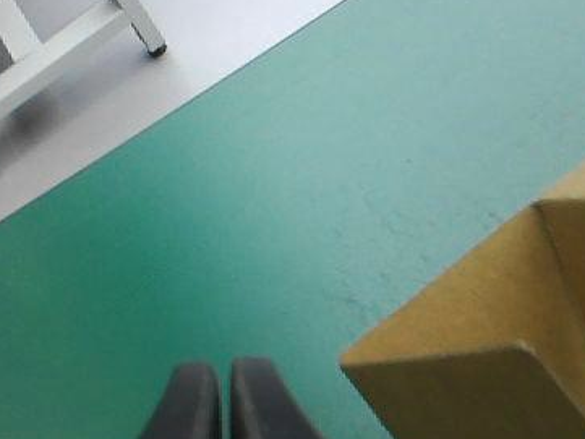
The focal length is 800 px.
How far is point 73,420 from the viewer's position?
49.5 cm

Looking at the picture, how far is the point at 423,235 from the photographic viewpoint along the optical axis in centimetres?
49.7

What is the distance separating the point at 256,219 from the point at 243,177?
43 millimetres

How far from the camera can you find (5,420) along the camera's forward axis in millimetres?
511

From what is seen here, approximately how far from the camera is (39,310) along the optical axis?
562 mm

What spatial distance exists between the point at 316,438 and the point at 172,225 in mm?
490

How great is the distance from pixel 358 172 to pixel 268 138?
0.275 ft

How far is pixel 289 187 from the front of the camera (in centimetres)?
55.8

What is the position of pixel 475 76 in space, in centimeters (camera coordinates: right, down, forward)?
(12.4, -9.8, 56.6)

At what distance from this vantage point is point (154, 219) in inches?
22.99

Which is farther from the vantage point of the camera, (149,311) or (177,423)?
(149,311)

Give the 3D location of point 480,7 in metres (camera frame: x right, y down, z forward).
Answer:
(0.137, -0.157, 0.609)

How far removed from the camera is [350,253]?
507 millimetres

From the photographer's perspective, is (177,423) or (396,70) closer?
(177,423)

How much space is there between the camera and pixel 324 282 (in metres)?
0.500

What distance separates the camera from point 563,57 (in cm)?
55.1

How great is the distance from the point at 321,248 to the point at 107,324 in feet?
0.506

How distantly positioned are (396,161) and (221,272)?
0.138 meters

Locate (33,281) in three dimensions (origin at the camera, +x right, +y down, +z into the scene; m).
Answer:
(-0.193, 0.046, 0.584)

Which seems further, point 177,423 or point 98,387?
point 98,387

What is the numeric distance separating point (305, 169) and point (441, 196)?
100 millimetres
